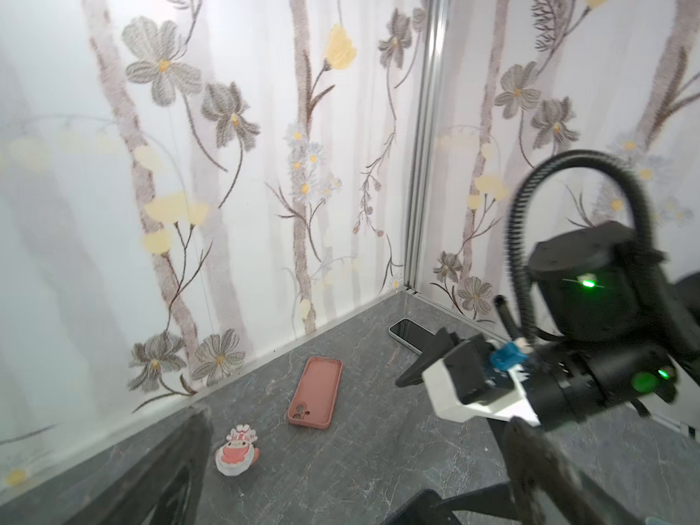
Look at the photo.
Relative to the camera, pixel column 236, row 164 is deeper than pixel column 10, row 127 by 18.1 cm.
The depth of pixel column 596, row 190 is 56.9 cm.
Measured from the camera, pixel column 261, row 177 is 56.1 cm away.
In this image, the depth of pixel column 117, row 103 is roughly 39.6 cm.
Between pixel column 596, row 190 and pixel column 261, row 177, the distance is 65.9 cm.
Of pixel column 656, row 183 and pixel column 105, row 74, the more distant from the viewpoint is pixel column 656, row 183.
